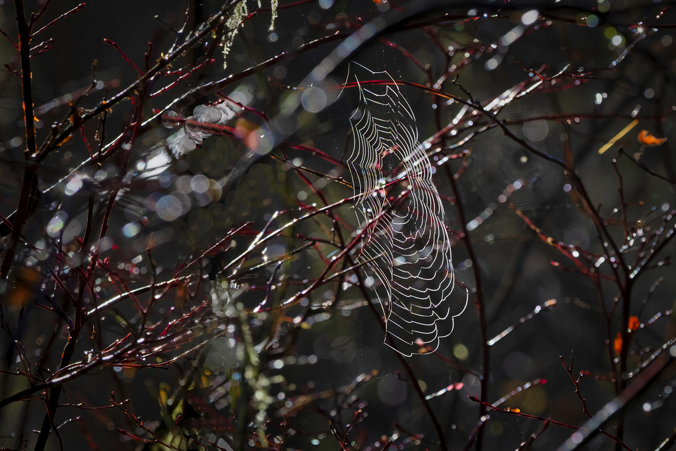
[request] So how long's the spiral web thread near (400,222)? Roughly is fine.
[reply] 26 centimetres
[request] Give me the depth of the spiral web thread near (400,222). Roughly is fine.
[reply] 56 centimetres
